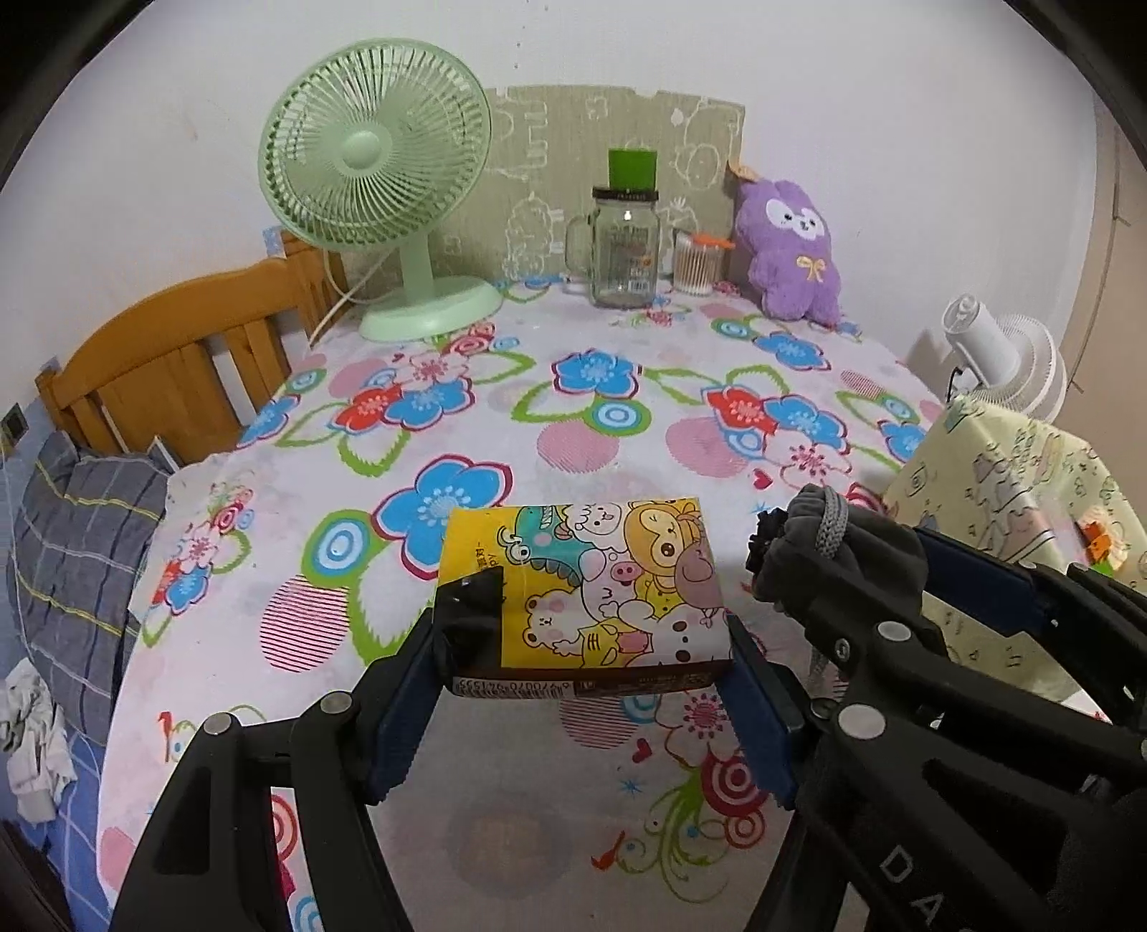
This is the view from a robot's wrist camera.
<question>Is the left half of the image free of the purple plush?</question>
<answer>yes</answer>
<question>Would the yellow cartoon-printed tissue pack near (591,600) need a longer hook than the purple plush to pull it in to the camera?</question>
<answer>no</answer>
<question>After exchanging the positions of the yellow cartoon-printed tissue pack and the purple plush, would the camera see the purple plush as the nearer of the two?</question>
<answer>yes</answer>
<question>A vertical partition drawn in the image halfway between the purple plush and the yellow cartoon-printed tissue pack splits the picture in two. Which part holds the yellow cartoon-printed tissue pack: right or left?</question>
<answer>left</answer>
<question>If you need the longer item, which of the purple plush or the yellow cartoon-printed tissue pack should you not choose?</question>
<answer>the yellow cartoon-printed tissue pack</answer>
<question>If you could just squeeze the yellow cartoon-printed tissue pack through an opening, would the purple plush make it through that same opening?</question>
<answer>no</answer>
